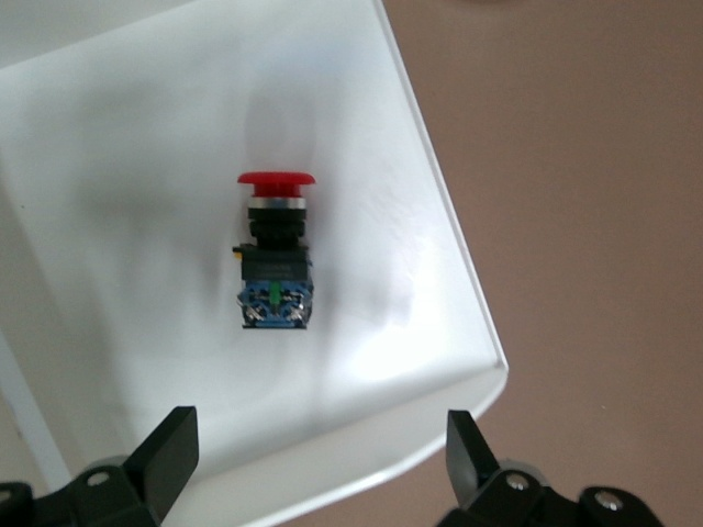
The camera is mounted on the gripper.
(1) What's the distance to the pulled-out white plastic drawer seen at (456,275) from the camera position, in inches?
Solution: 9.5
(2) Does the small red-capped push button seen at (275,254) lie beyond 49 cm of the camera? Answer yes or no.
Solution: no
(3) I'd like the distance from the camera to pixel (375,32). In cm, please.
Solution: 22.8
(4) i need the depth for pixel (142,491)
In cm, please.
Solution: 11.3
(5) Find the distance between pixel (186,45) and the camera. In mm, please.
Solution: 225
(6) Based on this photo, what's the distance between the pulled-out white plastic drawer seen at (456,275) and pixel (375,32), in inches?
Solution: 5.5
